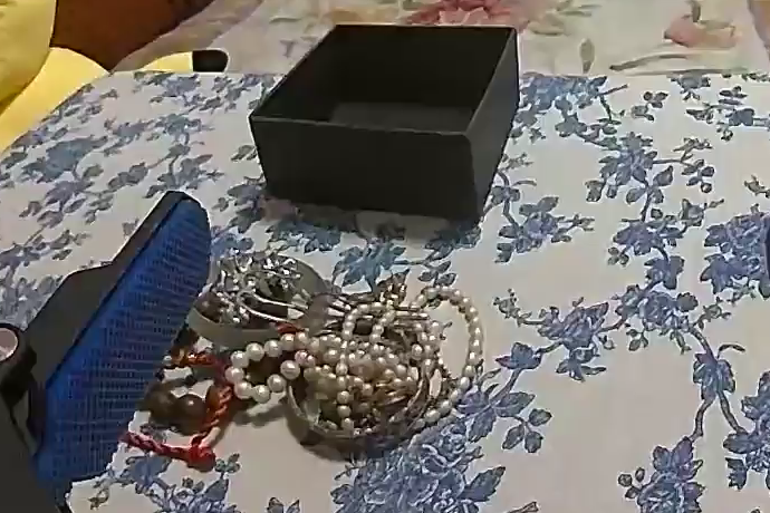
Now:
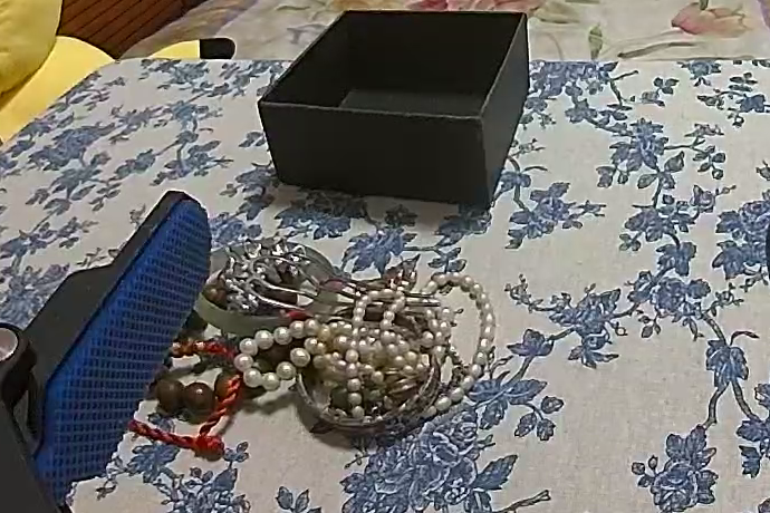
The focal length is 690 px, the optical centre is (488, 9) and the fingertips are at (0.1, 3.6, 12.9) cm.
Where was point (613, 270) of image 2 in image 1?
[601, 284]
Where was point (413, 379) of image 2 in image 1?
[402, 392]
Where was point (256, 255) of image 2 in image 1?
[246, 269]
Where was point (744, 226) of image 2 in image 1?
[733, 240]
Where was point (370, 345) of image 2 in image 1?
[360, 358]
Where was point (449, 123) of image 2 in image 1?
[438, 138]
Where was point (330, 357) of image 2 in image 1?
[320, 370]
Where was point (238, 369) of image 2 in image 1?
[229, 381]
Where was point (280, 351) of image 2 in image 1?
[271, 364]
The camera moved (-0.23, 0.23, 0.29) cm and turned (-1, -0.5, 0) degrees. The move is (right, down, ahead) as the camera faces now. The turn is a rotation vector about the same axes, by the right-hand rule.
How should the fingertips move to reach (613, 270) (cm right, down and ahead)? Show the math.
Match in image 1: (601, 284)
Lens distortion: too large to triangulate
Depth: about 30.2 cm
Right of the camera: about 5.8 cm
Down from the camera: about 12.2 cm
From the fingertips = (right, down, depth) - fingertips = (5.8, 12.2, 30.2) - (0.1, 3.6, 12.9) = (5.7, 8.6, 17.3) cm
Would the fingertips close on that exact spot? no
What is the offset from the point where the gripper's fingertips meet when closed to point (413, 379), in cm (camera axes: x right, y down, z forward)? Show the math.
Match in image 1: (402, 392)
Lens distortion: too large to triangulate
Depth: about 23.6 cm
Right of the camera: about -2.9 cm
Down from the camera: about 14.2 cm
From the fingertips = (right, down, depth) - fingertips = (-2.9, 14.2, 23.6) - (0.1, 3.6, 12.9) = (-3.0, 10.6, 10.7) cm
Would the fingertips close on that exact spot? no
